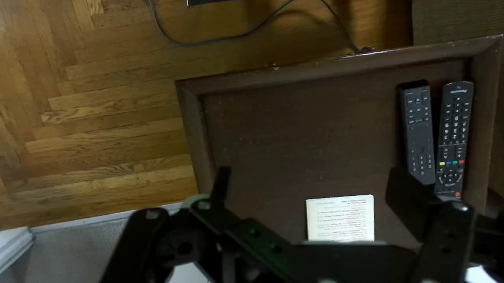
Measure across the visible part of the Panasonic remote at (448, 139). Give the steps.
Real size ~ 4.8 cm
Endpoints: (438, 138), (467, 141)
Size in the image = sqrt((467 - 438)**2 + (141 - 138)**2) = 29 px
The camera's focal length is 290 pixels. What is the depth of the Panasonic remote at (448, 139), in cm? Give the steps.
Distance from the camera = focal length * real size / size in the image = 290 * 4.8 / 29 = 48.0 cm
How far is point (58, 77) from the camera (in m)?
1.12
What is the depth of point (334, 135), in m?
0.50
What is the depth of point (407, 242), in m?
0.57
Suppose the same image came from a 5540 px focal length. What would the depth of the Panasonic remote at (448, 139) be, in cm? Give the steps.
Distance from the camera = focal length * real size / size in the image = 5540 * 4.8 / 29 = 917.0 cm
